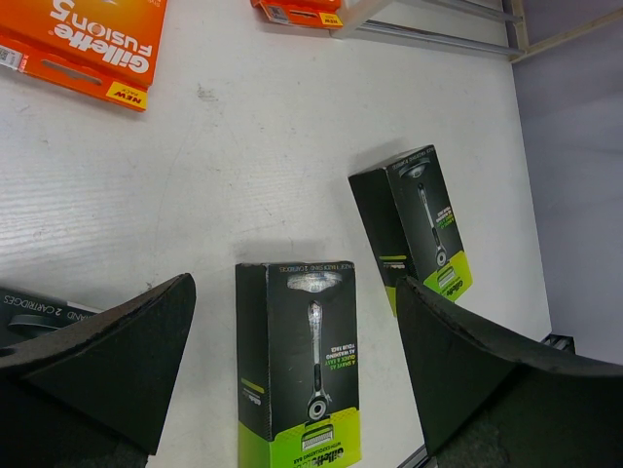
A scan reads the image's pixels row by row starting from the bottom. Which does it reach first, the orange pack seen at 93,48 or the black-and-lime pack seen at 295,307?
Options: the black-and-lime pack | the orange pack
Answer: the black-and-lime pack
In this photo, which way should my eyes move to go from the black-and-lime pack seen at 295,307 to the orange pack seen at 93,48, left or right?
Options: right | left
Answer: left
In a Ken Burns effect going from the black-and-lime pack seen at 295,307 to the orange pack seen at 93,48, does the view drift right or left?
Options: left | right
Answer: left
